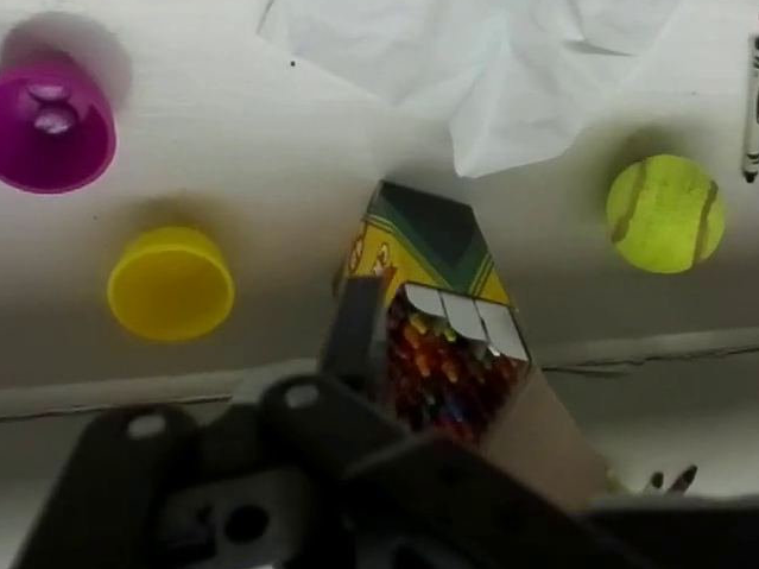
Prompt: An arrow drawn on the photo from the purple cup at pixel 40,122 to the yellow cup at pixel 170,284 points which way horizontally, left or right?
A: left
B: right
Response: B

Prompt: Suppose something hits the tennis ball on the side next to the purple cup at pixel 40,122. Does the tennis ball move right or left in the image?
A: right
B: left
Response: A

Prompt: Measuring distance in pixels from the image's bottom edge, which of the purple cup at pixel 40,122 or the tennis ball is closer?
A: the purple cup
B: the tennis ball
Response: B

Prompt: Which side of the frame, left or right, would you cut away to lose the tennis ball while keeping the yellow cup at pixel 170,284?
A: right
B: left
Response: A

